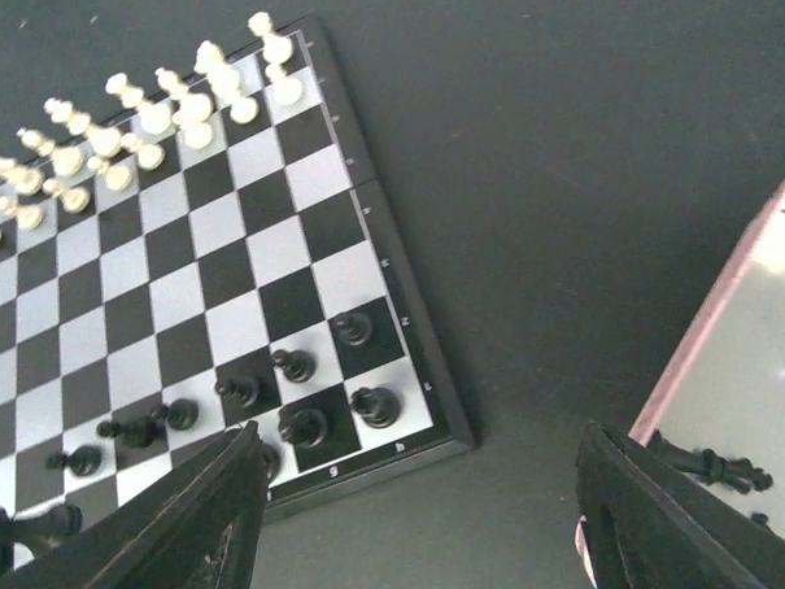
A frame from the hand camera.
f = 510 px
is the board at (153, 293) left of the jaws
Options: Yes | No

Yes

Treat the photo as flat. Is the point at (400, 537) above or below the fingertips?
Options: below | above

below

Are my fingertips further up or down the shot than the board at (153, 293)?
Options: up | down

down

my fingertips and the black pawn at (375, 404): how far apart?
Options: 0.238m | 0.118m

0.118m

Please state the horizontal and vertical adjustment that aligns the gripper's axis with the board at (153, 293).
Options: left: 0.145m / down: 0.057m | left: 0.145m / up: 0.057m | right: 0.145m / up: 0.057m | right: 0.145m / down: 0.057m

left: 0.145m / down: 0.057m

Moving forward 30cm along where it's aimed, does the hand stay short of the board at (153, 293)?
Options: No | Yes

No

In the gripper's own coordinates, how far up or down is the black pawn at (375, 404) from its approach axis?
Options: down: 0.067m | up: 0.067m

down: 0.067m

